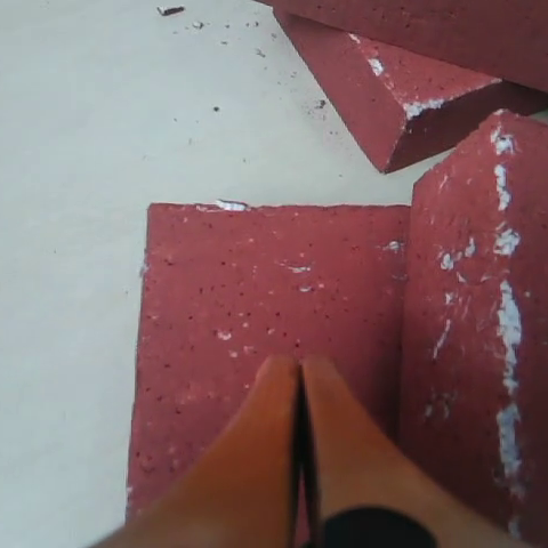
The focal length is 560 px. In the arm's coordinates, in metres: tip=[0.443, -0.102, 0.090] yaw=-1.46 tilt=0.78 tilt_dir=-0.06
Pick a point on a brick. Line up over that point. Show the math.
Brick: pixel (530, 410)
Going straight down, the gripper lands at: (250, 439)
Error right in the image ≈ 0.048 m
Error up in the image ≈ -0.002 m
Image right, in the arm's axes = (cos(yaw), sin(yaw)) = (cos(-1.46), sin(-1.46)) = (0.111, -0.994)
Image up, in the arm's axes = (-sin(yaw), cos(yaw)) = (0.994, 0.111)
Move = error right * image right + error up * image up = 0.048 * (0.111, -0.994) + (-0.002) * (0.994, 0.111) = (0.003, -0.048) m
Target = tip + move = (0.443, -0.102) + (0.003, -0.048) = (0.446, -0.150) m
Distance to move = sqrt(0.003^2 + (-0.048)^2) = 0.048 m
Lined up before moving (within 0.02 m)? 0.048 >= 0.02, so no
